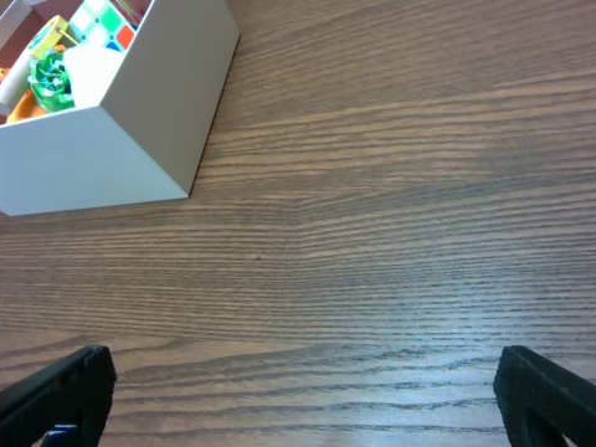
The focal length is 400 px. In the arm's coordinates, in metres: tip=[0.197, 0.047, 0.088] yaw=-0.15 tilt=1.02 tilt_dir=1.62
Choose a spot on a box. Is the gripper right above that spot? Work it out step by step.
Box: pixel (108, 154)
Going straight down, the gripper lands at: (369, 417)
Error right in the image: about -0.145 m
Error up in the image: about 0.147 m
Image right, in the arm's axes = (cos(yaw), sin(yaw)) = (cos(-0.15), sin(-0.15)) = (0.989, -0.149)
Image up, in the arm's axes = (-sin(yaw), cos(yaw)) = (0.149, 0.989)
Move = error right * image right + error up * image up = -0.145 * (0.989, -0.149) + 0.147 * (0.149, 0.989) = (-0.122, 0.167) m
New position = tip + move = (0.197, 0.047) + (-0.122, 0.167) = (0.075, 0.214) m
Length of the move = sqrt((-0.122)^2 + 0.167^2) = 0.207 m
Lined up (within 0.02 m)? 0.207 >= 0.02, so no
